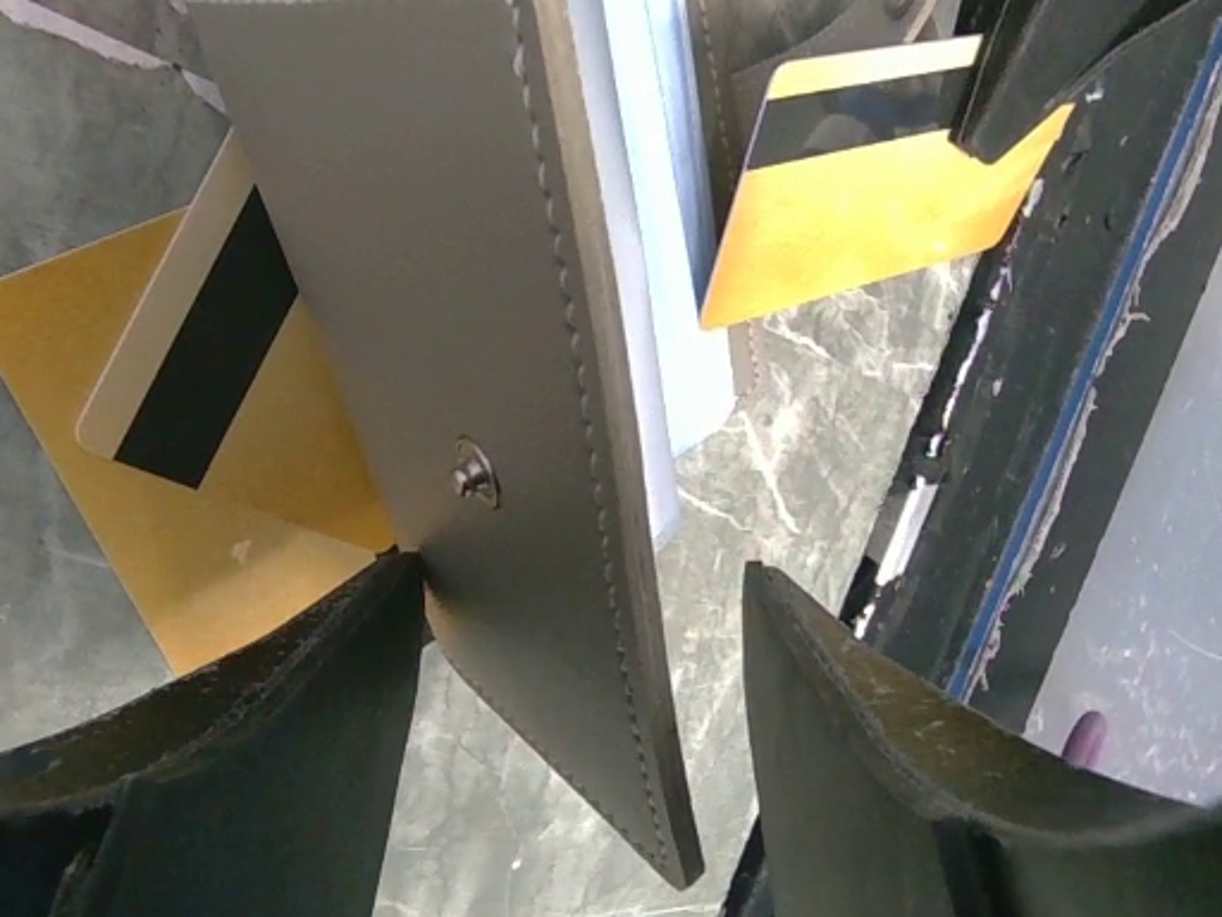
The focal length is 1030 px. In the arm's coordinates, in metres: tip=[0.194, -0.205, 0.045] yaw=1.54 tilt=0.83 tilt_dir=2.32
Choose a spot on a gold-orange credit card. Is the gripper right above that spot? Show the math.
Gold-orange credit card: at (867, 201)
Where the gripper would land: (445, 503)
Error right in the picture ≈ 0.079 m
Error up in the picture ≈ 0.049 m
Picture right, in the arm's axes = (cos(yaw), sin(yaw)) = (cos(1.54), sin(1.54)) = (0.031, 1.000)
Picture up, in the arm's axes = (-sin(yaw), cos(yaw)) = (-1.000, 0.031)
Move = error right × picture right + error up × picture up = 0.079 × (0.031, 1.000) + 0.049 × (-1.000, 0.031) = (-0.047, 0.081) m
New position = tip + move = (0.194, -0.205) + (-0.047, 0.081) = (0.147, -0.124) m
Length of the move = √((-0.047)² + 0.081²) = 0.094 m
Lined up (within 0.02 m)? 0.094 ≥ 0.02, so no
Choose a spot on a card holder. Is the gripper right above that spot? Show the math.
Card holder: at (390, 51)
Where the gripper would land: (445, 503)
Error right in the picture ≈ -0.030 m
Error up in the picture ≈ 0.071 m
Picture right, in the arm's axes = (cos(yaw), sin(yaw)) = (cos(1.54), sin(1.54)) = (0.031, 1.000)
Picture up, in the arm's axes = (-sin(yaw), cos(yaw)) = (-1.000, 0.031)
Move = error right × picture right + error up × picture up = -0.030 × (0.031, 1.000) + 0.071 × (-1.000, 0.031) = (-0.072, -0.028) m
New position = tip + move = (0.194, -0.205) + (-0.072, -0.028) = (0.122, -0.233) m
Length of the move = √((-0.072)² + (-0.028)²) = 0.077 m
Lined up (within 0.02 m)? 0.077 ≥ 0.02, so no
